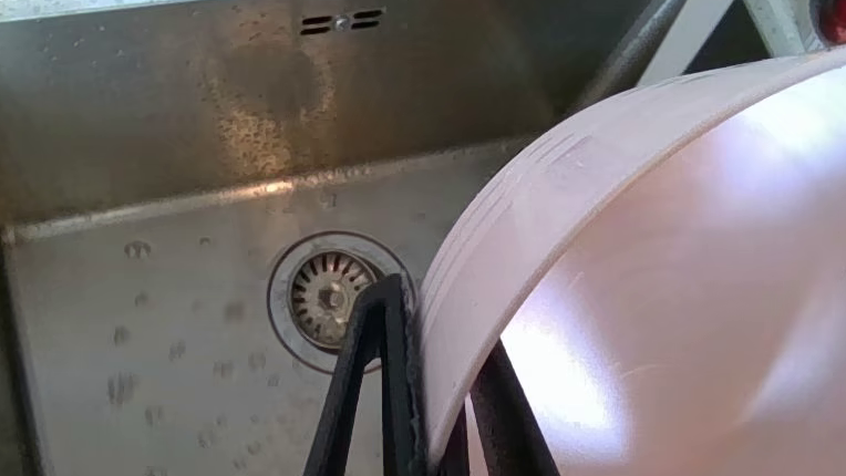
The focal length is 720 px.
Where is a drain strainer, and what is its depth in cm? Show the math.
Location: (333, 265)
Edge pixels: (284, 344), (363, 236)
Size in pixels = √((363 − 284)² + (344 − 236)²) = 134 px
Real size ≈ 11.0 cm
Depth = focal length × real size ÷ size in pixels = 720 × 11.0 ÷ 134 = 59.1 cm
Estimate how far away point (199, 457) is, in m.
0.512
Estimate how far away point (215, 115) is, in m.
0.473
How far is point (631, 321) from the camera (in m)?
0.182
